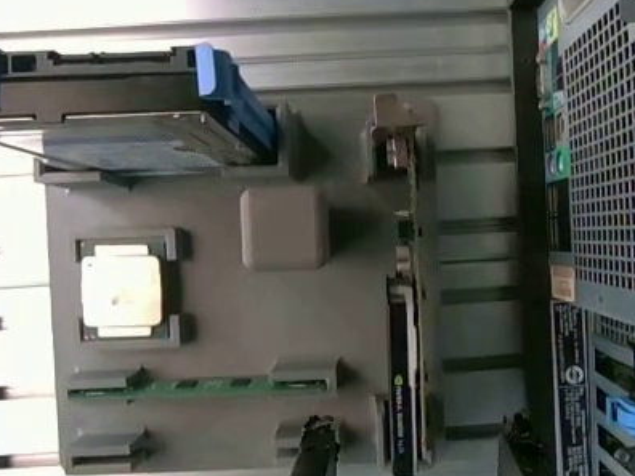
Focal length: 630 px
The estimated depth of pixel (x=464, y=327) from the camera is 35.5 cm.
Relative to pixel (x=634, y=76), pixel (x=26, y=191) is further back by 16.0 cm.
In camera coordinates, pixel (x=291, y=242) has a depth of 21.8 cm.
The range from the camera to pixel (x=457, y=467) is 35.5 cm.
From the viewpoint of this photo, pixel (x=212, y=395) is 34.0 cm away.
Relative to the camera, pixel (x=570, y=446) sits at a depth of 33.4 cm.
